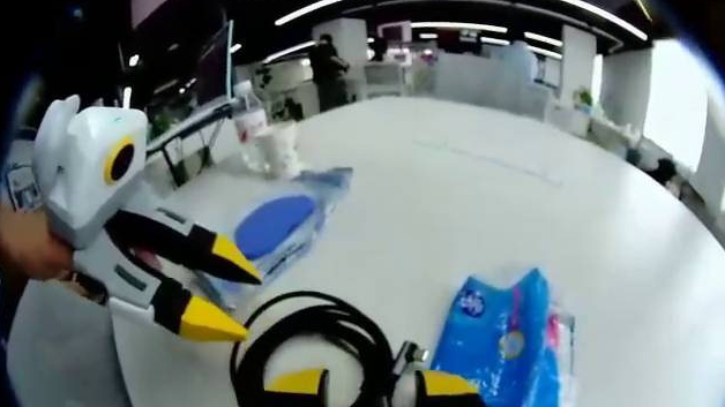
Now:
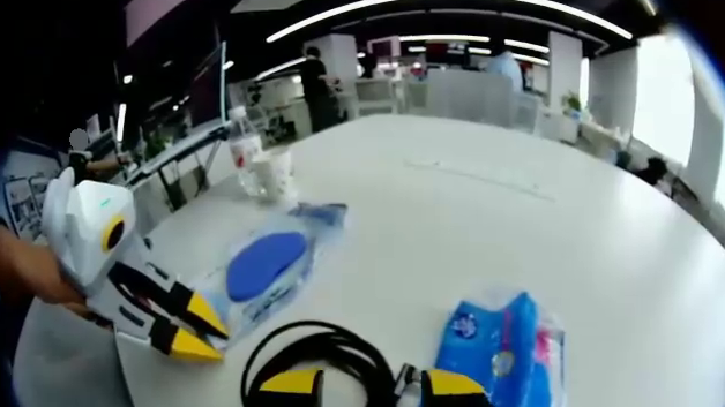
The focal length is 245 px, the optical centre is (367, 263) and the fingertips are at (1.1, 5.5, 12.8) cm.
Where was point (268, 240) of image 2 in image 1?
[276, 203]
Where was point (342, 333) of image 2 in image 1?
[341, 307]
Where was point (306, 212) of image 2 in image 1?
[312, 178]
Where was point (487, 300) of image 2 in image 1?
[496, 277]
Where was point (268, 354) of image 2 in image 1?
[262, 327]
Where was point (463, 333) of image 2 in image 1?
[470, 311]
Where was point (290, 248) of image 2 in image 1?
[299, 209]
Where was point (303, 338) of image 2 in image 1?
[299, 310]
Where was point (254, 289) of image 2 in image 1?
[265, 248]
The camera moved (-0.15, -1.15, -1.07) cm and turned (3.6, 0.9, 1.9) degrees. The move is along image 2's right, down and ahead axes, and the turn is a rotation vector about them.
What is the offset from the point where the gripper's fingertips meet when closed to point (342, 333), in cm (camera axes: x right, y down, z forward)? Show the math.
Same point in image 1: (341, 307)
Lens distortion: too large to triangulate
Depth by eye ~ 18.2 cm
Right of the camera ~ -1.9 cm
Down from the camera ~ 5.4 cm
From the fingertips = (right, down, depth) - fingertips = (-1.9, 5.4, 18.2) - (1.1, 5.5, 12.8) = (-3.0, -0.1, 5.4) cm
Between the fingers? no
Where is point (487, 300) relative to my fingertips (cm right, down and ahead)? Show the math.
Same point in image 1: (496, 277)
Lens distortion: too large to triangulate
Depth by eye ~ 20.1 cm
Right of the camera ~ 10.9 cm
Down from the camera ~ 3.3 cm
From the fingertips = (right, down, depth) - fingertips = (10.9, 3.3, 20.1) - (1.1, 5.5, 12.8) = (9.8, -2.2, 7.3) cm
Between the fingers? no
